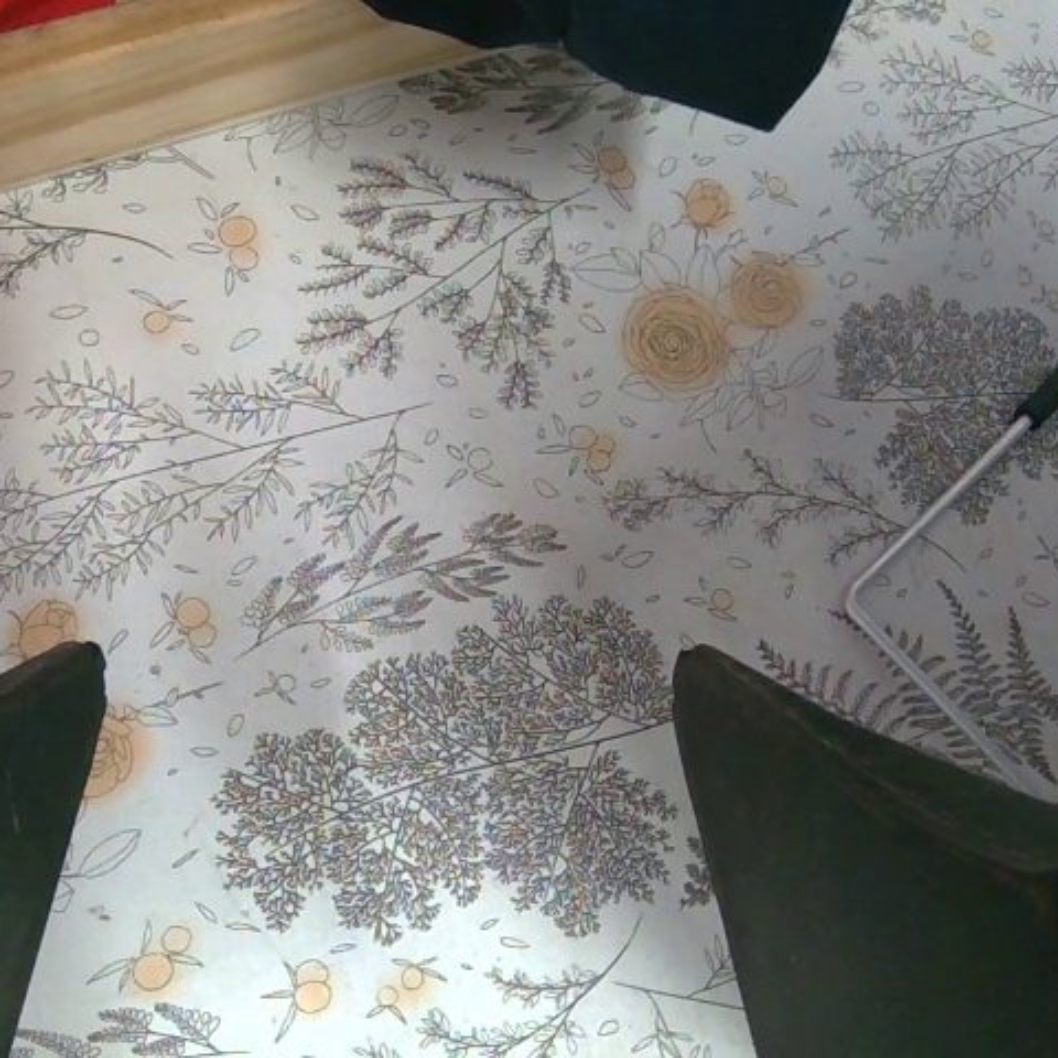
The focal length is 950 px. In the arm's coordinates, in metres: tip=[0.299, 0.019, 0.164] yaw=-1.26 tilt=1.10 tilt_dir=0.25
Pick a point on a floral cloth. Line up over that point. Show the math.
Floral cloth: pixel (499, 364)
Spot straight below the gripper: (338, 707)
Error right in the image ≈ 0.052 m
Error up in the image ≈ 0.116 m
Image right, in the arm's axes = (cos(yaw), sin(yaw)) = (cos(-1.26), sin(-1.26)) = (0.306, -0.952)
Image up, in the arm's axes = (-sin(yaw), cos(yaw)) = (0.952, 0.306)
Move = error right * image right + error up * image up = 0.052 * (0.306, -0.952) + 0.116 * (0.952, 0.306) = (0.126, -0.014) m
Goal = tip + move = (0.299, 0.019) + (0.126, -0.014) = (0.425, 0.005) m
Length of the move = sqrt(0.126^2 + (-0.014)^2) = 0.127 m
Lined up before the move (within 0.02 m)? 0.127 >= 0.02, so no
